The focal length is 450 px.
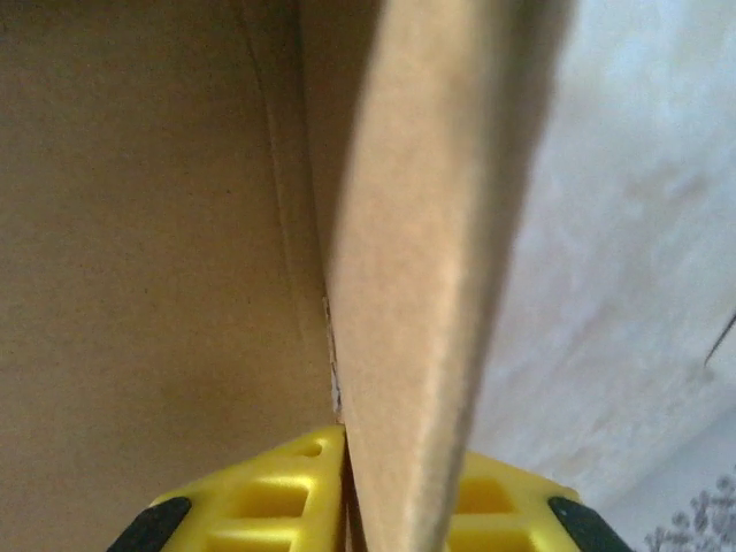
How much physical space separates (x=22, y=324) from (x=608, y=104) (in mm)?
147

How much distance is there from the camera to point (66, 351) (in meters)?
0.092

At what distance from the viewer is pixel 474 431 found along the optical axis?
199 mm

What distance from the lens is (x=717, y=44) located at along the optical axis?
12.8cm

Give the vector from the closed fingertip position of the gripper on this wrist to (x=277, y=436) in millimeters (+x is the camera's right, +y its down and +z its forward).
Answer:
(-27, 11, 41)

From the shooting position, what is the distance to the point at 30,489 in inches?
4.25

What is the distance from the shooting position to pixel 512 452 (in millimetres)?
235

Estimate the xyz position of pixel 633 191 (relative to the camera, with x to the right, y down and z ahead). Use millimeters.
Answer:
(89, -30, 151)

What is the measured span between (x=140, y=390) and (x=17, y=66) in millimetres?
71

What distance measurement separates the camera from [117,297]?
0.090 metres

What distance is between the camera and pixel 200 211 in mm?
87

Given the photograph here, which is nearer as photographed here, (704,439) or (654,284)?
(654,284)

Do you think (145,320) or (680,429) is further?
(680,429)

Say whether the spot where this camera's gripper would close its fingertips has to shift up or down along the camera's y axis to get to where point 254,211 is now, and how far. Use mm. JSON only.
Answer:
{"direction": "up", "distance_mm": 50}

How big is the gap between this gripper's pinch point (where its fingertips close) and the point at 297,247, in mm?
47

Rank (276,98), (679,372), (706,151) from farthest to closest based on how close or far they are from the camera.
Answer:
(679,372)
(706,151)
(276,98)

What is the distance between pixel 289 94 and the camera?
0.082 meters

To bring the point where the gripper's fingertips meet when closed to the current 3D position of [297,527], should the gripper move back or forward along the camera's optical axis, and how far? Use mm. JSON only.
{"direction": "back", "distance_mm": 35}

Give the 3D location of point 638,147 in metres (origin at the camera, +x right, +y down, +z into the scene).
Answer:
(0.084, -0.041, 0.139)

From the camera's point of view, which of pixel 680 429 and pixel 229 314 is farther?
pixel 680 429

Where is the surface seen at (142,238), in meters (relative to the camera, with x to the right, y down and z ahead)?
(-0.043, -0.008, 0.085)

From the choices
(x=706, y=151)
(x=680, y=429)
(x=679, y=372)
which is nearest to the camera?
(x=706, y=151)

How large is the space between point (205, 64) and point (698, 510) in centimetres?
57.6

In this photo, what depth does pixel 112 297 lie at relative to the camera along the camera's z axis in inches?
3.50

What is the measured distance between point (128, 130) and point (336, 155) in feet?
0.113

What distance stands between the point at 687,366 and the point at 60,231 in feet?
1.157
